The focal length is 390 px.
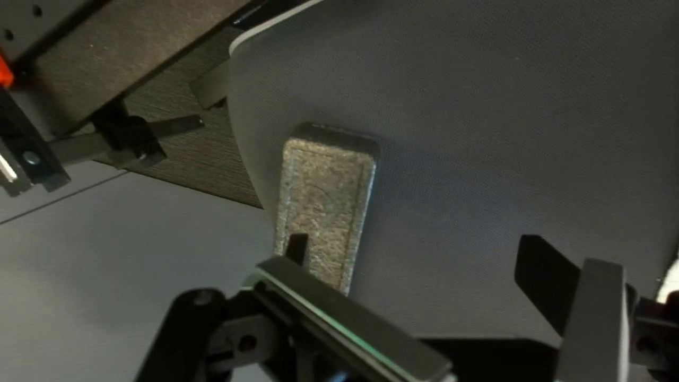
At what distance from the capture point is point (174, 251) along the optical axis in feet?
2.52

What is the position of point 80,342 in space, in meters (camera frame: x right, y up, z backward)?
(-0.349, -0.200, -0.521)

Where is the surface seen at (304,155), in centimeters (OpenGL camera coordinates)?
(-2.0, 2.1, -21.5)

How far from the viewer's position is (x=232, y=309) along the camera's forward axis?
0.350 feet

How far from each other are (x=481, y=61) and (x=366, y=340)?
181 millimetres

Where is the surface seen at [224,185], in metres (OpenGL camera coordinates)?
(-0.318, 0.019, -1.057)

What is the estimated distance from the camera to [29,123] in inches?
9.69

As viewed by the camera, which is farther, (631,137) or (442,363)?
(631,137)

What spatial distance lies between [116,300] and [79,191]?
0.39 metres

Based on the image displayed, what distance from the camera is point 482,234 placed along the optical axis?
0.25 metres

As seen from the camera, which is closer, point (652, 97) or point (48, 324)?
point (652, 97)

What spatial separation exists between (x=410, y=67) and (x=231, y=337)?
0.17 metres

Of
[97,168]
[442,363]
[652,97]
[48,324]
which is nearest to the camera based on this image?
[442,363]

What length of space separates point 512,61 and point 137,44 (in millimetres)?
223

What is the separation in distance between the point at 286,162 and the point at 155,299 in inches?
20.91

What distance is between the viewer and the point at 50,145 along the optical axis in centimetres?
25.5

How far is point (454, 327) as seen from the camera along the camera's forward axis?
0.904 ft

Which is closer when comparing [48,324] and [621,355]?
[621,355]

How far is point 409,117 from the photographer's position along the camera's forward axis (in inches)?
8.97

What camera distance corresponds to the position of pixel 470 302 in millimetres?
266

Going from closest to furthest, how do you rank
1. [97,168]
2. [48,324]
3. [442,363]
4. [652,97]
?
[442,363]
[652,97]
[48,324]
[97,168]

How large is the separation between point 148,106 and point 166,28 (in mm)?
872

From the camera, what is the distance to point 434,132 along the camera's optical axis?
9.04 inches
